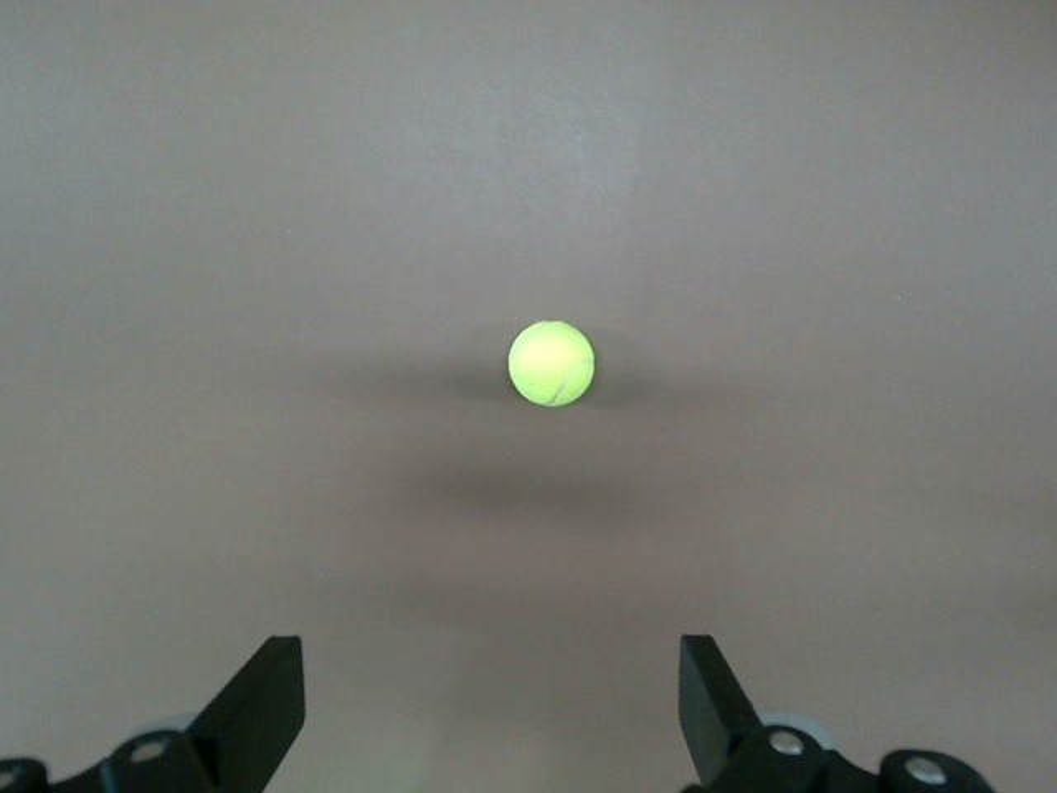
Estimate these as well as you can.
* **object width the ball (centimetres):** 6.6
